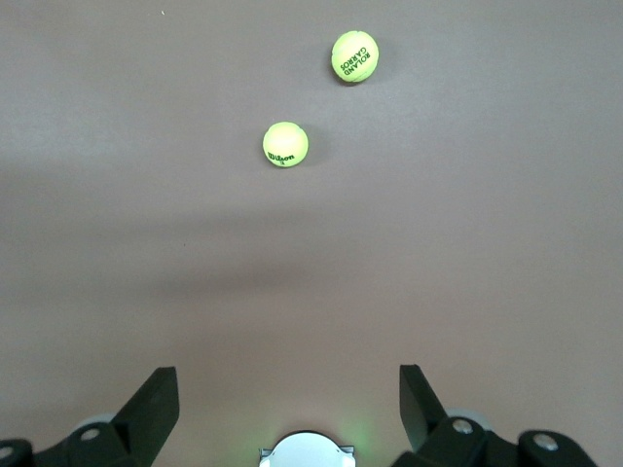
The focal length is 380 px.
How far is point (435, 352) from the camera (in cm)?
68.5
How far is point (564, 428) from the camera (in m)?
0.716
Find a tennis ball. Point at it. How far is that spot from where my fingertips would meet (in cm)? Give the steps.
Where the fingertips would meet: at (289, 372), depth: about 16.4 cm
Tennis ball: at (355, 49), depth: about 51.7 cm
Ahead = object depth - fingertip depth = 51.7 - 16.4 = 35.3 cm
Right of the fingertips: about 6.9 cm
Down from the fingertips: about -31.6 cm
Straight-line distance = sqrt(ahead^2 + right^2 + down^2) = sqrt(35.3^2 + 6.9^2 + (-31.6)^2) = 47.9 cm
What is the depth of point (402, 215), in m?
0.628
